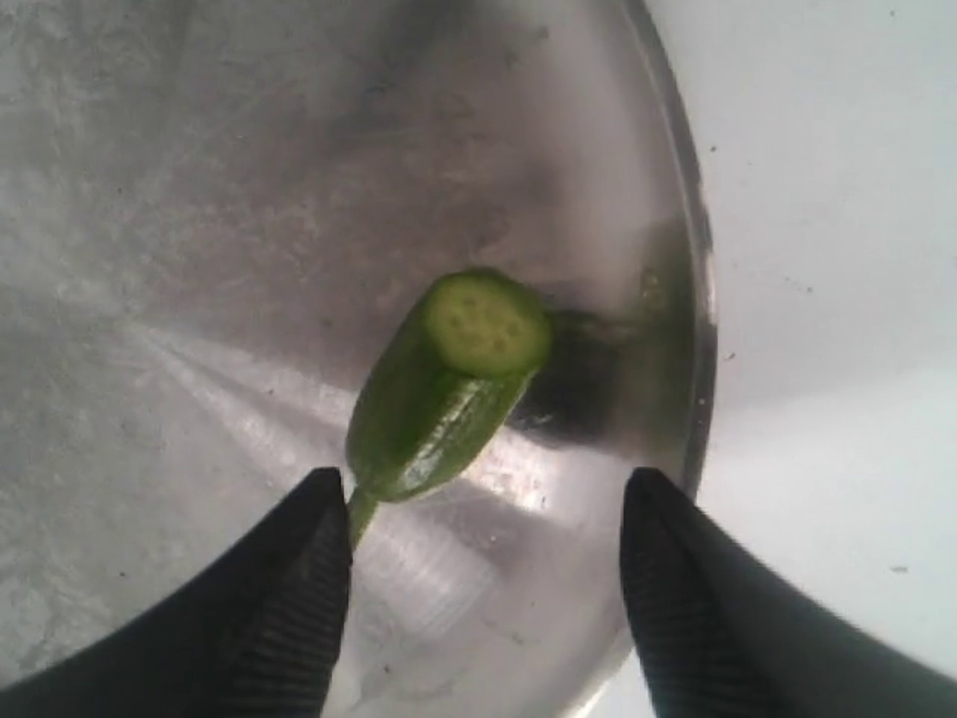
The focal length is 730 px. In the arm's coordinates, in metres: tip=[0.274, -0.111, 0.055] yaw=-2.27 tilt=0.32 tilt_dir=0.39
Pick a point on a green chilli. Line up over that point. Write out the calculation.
Green chilli: at (450, 382)
Going straight down, the gripper lands at: (529, 449)
Gap right in the picture: about -0.012 m
Gap up in the picture: about 0.017 m
Picture right, in the arm's axes = (cos(yaw), sin(yaw)) = (cos(-2.27), sin(-2.27)) = (-0.644, -0.765)
Picture up, in the arm's axes = (-sin(yaw), cos(yaw)) = (0.765, -0.644)
Move = gap right * picture right + gap up * picture up = -0.012 * (-0.644, -0.765) + 0.017 * (0.765, -0.644) = (0.021, -0.002) m
Goal = tip + move = (0.274, -0.111) + (0.021, -0.002) = (0.295, -0.113) m
Length of the move = sqrt(0.021^2 + (-0.002)^2) = 0.021 m
Lined up already (within 0.02 m)? 0.021 >= 0.02, so no
